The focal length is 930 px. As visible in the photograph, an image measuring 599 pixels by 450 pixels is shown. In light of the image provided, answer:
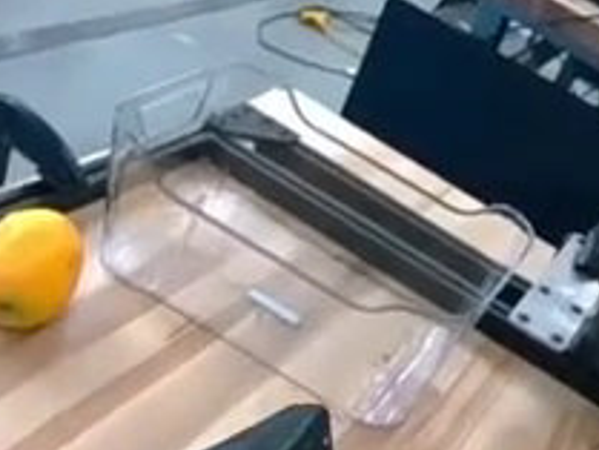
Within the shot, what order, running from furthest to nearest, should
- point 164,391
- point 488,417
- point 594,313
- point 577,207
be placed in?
point 577,207
point 594,313
point 488,417
point 164,391

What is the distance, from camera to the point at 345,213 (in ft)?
2.501

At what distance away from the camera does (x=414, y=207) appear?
2.643 ft

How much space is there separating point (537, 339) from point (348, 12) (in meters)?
2.995

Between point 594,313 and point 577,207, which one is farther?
point 577,207

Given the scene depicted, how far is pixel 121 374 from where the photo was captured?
0.574 metres

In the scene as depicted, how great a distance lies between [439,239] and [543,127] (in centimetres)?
96.4

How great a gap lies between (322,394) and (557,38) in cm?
120.1

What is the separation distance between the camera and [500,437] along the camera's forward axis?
0.614 metres

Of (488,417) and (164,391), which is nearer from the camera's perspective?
(164,391)

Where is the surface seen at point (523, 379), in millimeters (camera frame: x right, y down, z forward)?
(164, 115, 671)

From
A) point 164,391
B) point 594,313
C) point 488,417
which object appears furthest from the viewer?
point 594,313

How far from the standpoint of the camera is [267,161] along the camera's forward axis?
2.579ft

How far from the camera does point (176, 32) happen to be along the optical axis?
2.979 meters

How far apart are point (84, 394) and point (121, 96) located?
2.093 meters

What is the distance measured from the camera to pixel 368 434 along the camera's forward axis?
23.01 inches

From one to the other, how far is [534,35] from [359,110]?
375 millimetres

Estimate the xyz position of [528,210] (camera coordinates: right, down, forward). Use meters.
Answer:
(0.429, -0.029, 1.718)

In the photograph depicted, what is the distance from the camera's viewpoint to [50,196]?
67.5cm

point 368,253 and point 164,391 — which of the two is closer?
point 164,391

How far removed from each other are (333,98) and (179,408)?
2443 mm

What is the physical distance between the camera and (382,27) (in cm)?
178.4

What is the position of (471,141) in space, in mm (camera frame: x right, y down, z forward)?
(323, -158, 1746)
